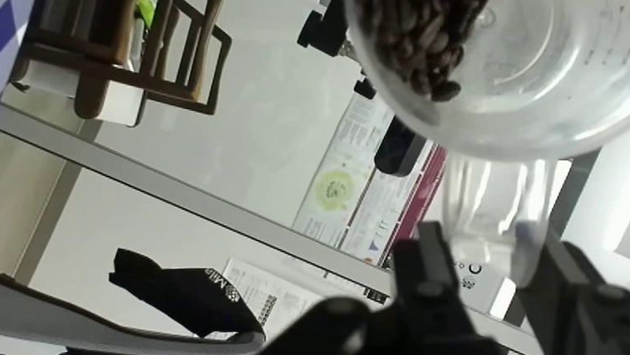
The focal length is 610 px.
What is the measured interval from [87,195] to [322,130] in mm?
1010

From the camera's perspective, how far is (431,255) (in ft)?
0.479

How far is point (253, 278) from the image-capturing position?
2.686 meters

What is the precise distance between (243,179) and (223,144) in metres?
0.176

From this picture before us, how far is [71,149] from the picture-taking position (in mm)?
2467

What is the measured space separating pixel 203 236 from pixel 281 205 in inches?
14.21

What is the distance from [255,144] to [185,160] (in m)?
0.301

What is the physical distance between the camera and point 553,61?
17.3 cm

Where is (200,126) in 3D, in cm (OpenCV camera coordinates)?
(-48.1, -21.4, 265.4)

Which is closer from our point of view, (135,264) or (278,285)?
(135,264)

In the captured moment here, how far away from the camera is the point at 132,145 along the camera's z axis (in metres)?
2.626

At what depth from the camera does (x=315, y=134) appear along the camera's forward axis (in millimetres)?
2727

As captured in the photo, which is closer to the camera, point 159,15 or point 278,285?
point 159,15

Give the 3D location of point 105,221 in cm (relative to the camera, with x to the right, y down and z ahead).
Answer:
(-85.6, 18.4, 259.6)

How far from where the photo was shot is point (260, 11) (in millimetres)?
2626

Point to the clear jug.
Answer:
(542, 61)

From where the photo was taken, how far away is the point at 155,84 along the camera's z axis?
4.403ft

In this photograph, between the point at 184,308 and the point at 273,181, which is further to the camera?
the point at 273,181
